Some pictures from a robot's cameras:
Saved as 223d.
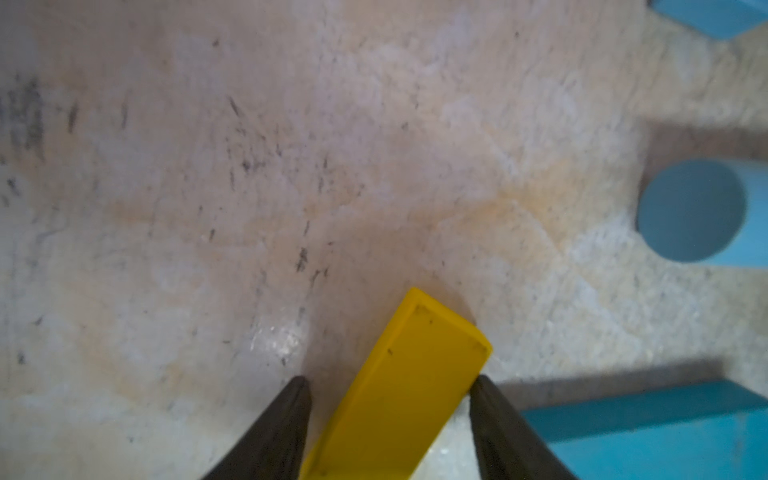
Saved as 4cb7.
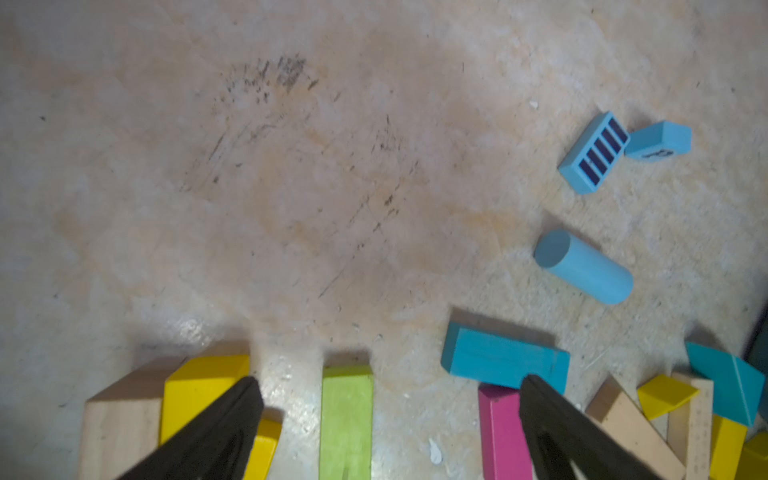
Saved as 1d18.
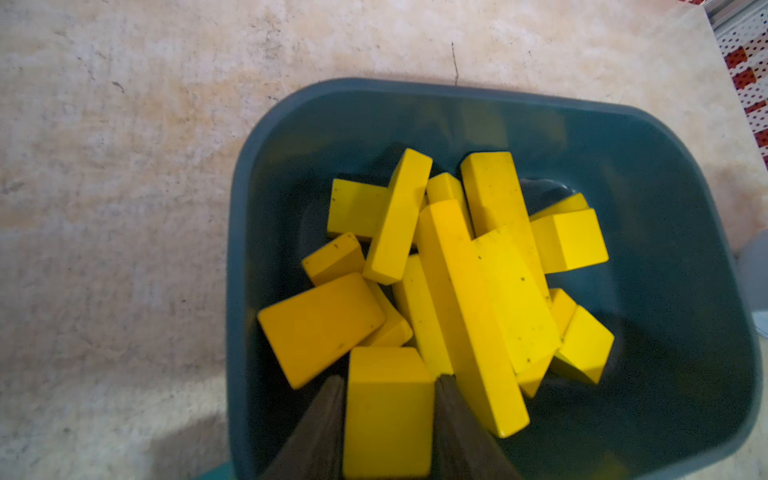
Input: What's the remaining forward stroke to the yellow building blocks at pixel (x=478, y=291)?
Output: 0.028m
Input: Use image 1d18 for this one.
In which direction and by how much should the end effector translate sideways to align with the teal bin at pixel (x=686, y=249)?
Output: 0.179m to the right
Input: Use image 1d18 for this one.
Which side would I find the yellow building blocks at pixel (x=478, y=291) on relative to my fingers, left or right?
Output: right
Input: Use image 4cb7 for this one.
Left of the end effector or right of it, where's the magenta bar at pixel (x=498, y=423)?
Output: right
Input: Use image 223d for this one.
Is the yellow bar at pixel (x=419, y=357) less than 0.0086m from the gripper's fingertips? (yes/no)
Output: no
